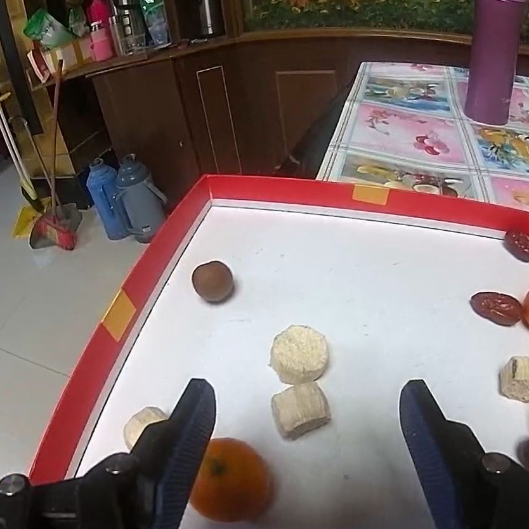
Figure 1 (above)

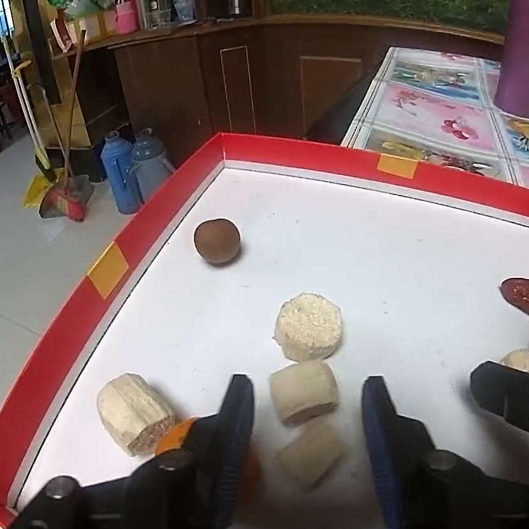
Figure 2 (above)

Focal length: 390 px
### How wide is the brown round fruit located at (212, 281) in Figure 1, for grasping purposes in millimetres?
24 millimetres.

